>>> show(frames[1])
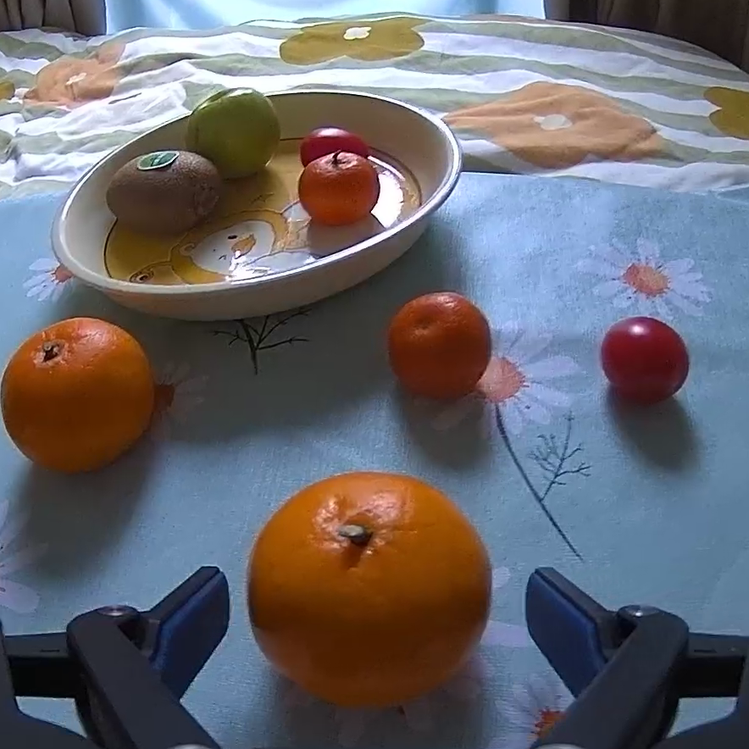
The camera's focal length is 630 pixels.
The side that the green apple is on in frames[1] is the left.
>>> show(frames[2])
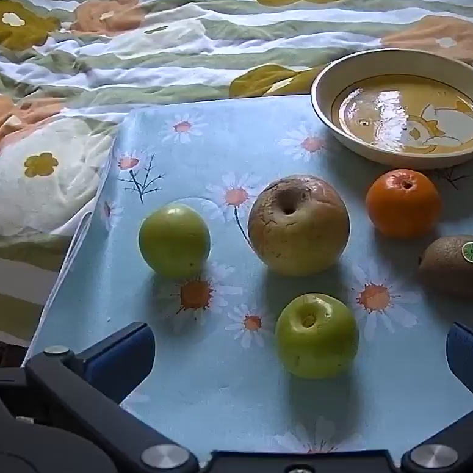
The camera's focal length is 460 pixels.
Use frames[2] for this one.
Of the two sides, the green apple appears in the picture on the right.
